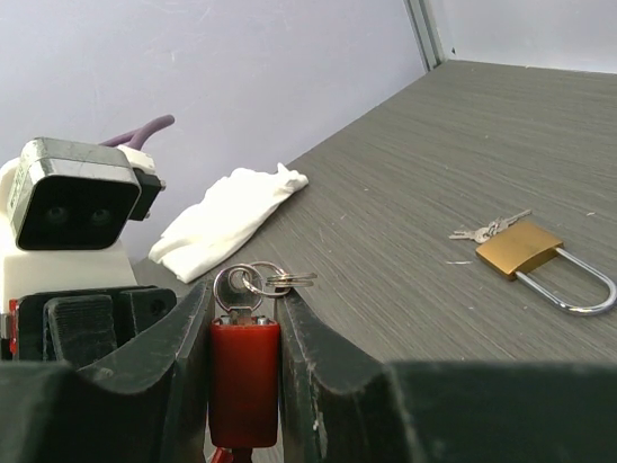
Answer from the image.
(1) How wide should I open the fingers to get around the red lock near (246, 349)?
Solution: 1.7cm.
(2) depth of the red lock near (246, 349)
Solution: 11.3cm.
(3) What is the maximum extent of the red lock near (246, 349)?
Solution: 3.1cm.
